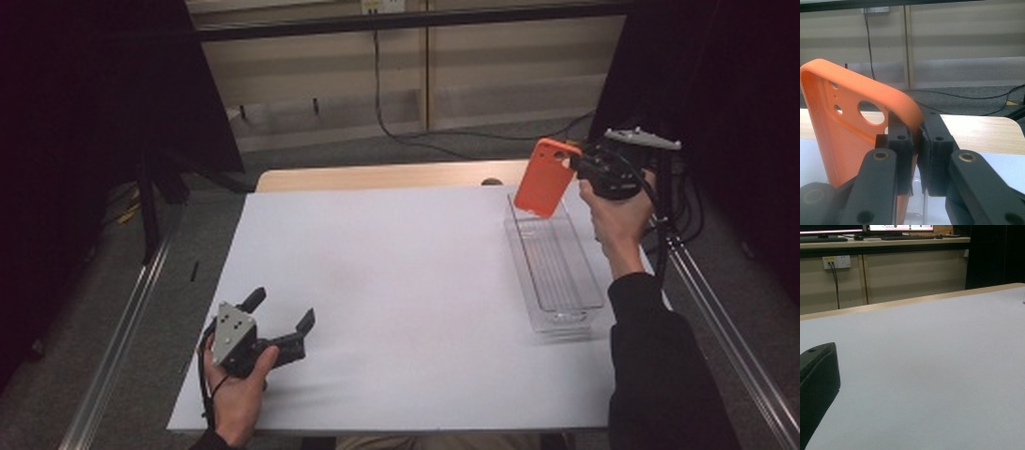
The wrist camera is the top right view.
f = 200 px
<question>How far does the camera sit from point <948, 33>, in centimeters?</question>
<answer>130.5 centimeters or so.</answer>
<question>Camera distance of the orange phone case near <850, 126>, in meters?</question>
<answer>The camera is 0.142 meters from the orange phone case near <850, 126>.</answer>
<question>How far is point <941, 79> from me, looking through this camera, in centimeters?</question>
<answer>The camera is 171.4 centimeters from point <941, 79>.</answer>
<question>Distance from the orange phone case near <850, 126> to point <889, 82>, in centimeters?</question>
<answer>~158.5 centimeters</answer>
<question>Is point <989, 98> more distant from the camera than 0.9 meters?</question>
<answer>yes</answer>
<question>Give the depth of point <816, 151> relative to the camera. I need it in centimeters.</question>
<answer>Roughly 31.4 centimeters.</answer>
